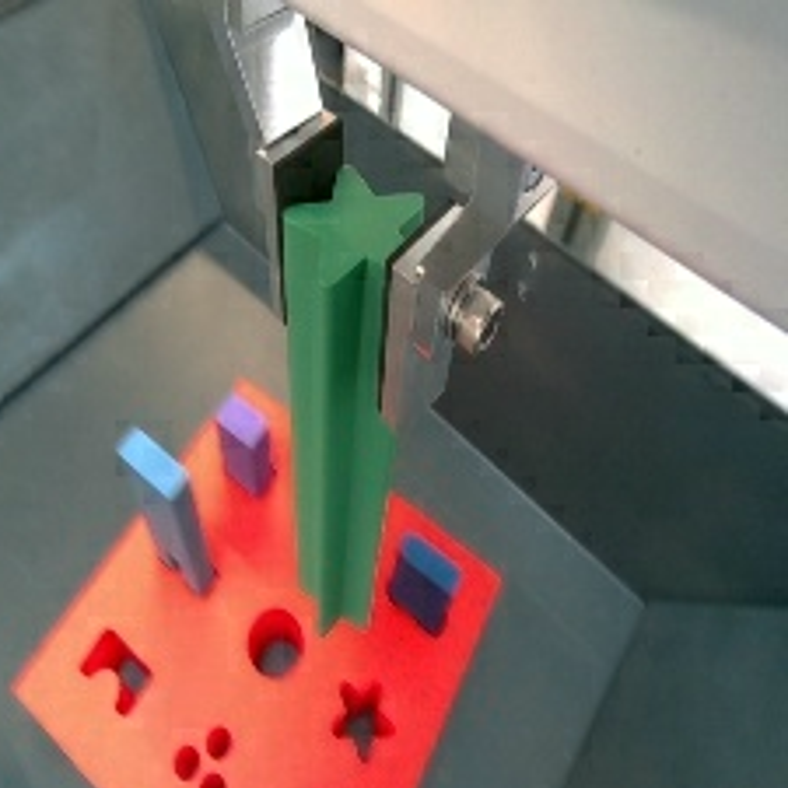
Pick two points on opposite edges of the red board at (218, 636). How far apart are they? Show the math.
Real size: about 23.1 cm
Opposite edges: (109, 554), (416, 786)
Size in pixels = sqrt((416 - 109)^2 + (786 - 554)^2) = 385 px
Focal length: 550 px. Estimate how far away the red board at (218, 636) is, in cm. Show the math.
Distance from the camera = focal length * real size / size in pixels = 550 * 23.1 / 385 = 33.0 cm
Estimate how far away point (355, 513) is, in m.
0.198
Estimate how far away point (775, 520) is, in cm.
32.5
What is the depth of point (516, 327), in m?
0.392
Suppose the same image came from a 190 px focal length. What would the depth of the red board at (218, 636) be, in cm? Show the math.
Distance from the camera = focal length * real size / size in pixels = 190 * 23.1 / 385 = 11.4 cm
